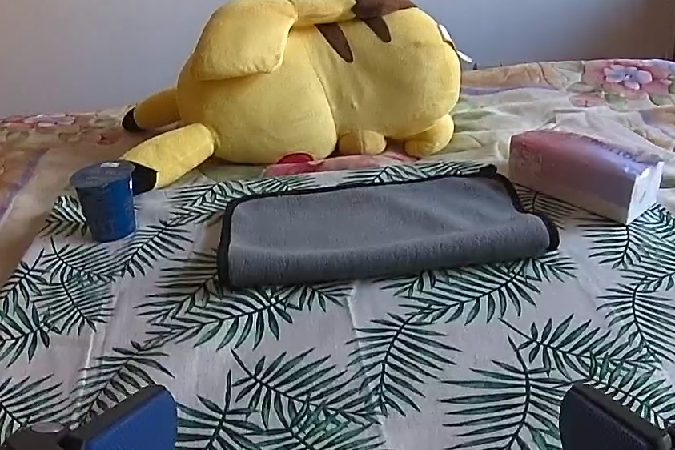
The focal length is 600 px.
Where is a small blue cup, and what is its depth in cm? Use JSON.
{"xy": [105, 200], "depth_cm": 53.4}
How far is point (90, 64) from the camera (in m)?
1.626
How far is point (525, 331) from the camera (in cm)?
42.4
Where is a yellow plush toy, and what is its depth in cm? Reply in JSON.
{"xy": [315, 78], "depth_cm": 74.2}
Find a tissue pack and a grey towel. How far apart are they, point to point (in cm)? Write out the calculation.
Tissue pack: at (588, 176), depth ≈ 57.8 cm
Grey towel: at (379, 231), depth ≈ 54.3 cm
Difference in the image plane ≈ 22.1 cm
Depth difference = 57.8 - 54.3 = 3.5 cm
Total distance = sqrt(difference in the image plane^2 + depth difference^2) = sqrt(22.1^2 + 3.5^2) = 22.4 cm
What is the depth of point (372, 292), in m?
0.473
